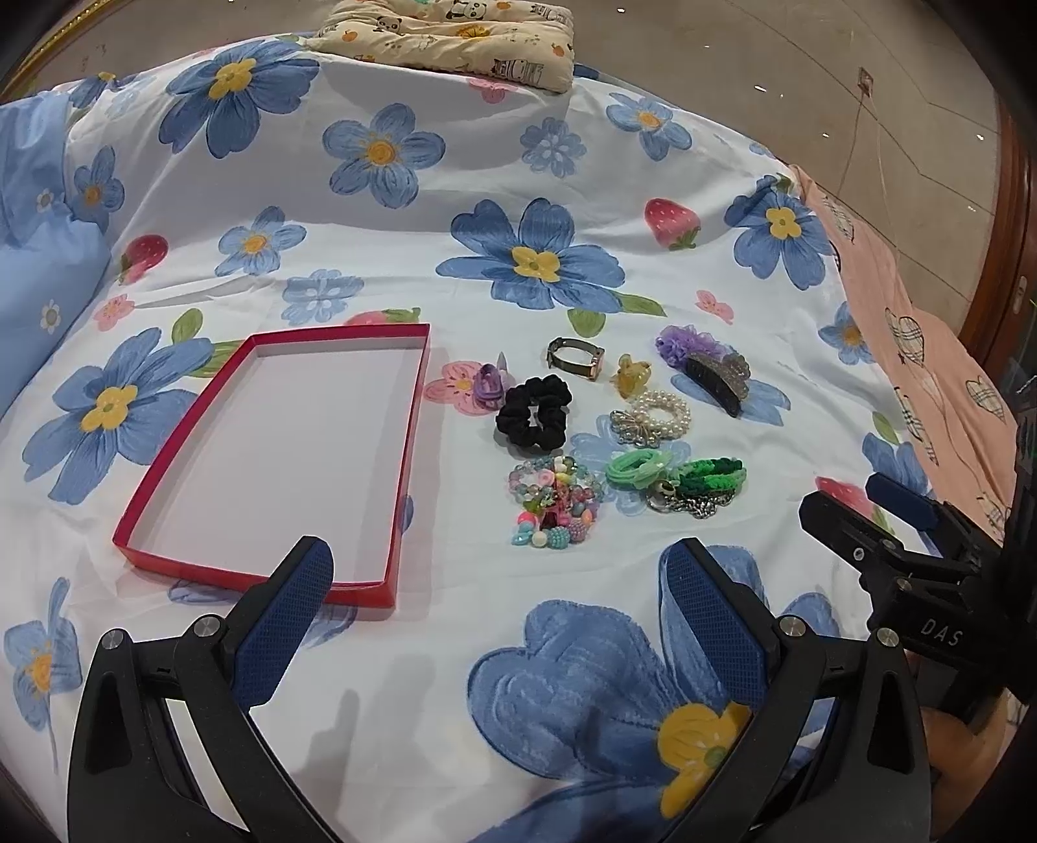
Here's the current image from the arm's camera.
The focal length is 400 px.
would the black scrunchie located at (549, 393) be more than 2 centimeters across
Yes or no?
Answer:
Yes.
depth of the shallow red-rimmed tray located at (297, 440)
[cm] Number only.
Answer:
29.6
